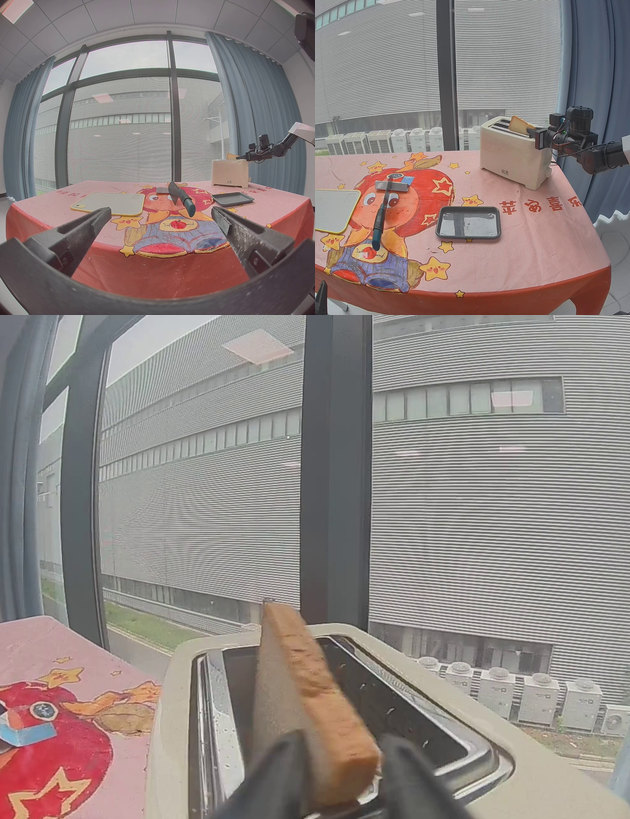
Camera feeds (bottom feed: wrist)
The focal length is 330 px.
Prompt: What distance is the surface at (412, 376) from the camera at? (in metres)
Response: 0.581m.

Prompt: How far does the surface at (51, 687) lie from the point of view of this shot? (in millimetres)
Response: 417mm.

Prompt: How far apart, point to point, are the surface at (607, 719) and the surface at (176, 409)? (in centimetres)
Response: 147.9cm.

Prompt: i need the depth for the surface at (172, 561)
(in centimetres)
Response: 114.1cm.

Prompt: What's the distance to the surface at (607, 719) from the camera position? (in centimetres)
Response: 42.7cm.

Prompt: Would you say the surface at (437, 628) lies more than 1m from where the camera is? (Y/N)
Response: N.

